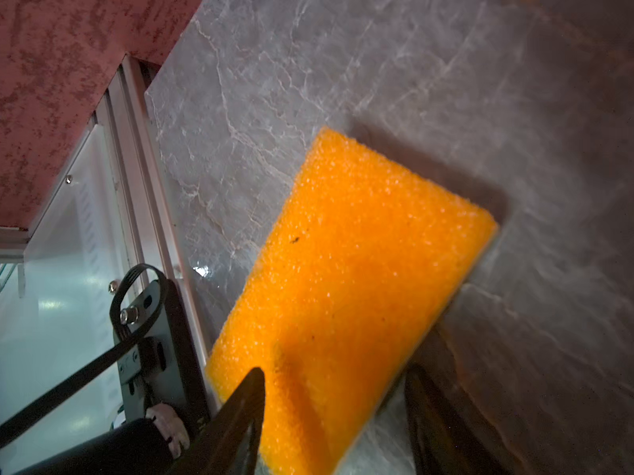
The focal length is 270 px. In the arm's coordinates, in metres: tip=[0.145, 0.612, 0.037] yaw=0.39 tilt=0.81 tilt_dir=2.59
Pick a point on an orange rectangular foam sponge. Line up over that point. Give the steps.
Orange rectangular foam sponge: pixel (372, 249)
Going straight down, the gripper lands at: (328, 383)
Error right in the image ≈ 0.020 m
Error up in the image ≈ 0.043 m
Image right, in the arm's axes = (cos(yaw), sin(yaw)) = (cos(0.39), sin(0.39)) = (0.925, 0.380)
Image up, in the arm's axes = (-sin(yaw), cos(yaw)) = (-0.380, 0.925)
Move = error right × image right + error up × image up = 0.020 × (0.925, 0.380) + 0.043 × (-0.380, 0.925) = (0.002, 0.047) m
Target = tip + move = (0.145, 0.612) + (0.002, 0.047) = (0.147, 0.659) m
Distance to move = √(0.002² + 0.047²) = 0.047 m
Lined up to begin with (within 0.02 m)? 0.047 ≥ 0.02, so no
